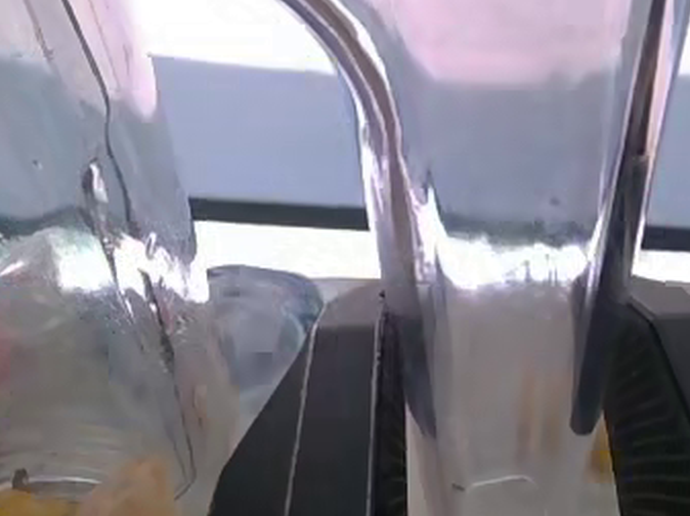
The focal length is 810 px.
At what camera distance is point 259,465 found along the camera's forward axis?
0.216 ft

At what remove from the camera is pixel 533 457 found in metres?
0.09

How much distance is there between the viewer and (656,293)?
0.265ft

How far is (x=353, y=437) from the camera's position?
2.63 inches

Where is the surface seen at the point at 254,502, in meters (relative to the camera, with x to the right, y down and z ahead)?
(-0.007, 0.019, 0.063)

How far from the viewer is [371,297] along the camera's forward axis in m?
0.09

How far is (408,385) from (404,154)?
1.01 inches

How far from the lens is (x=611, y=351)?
8.4cm

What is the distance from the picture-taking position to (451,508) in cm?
10.1

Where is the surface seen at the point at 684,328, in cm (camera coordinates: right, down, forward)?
(3.2, 0.7, 7.4)

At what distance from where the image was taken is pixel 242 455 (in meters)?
0.07

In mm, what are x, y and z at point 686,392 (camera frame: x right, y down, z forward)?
(29, 11, 67)

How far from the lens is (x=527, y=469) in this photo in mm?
95
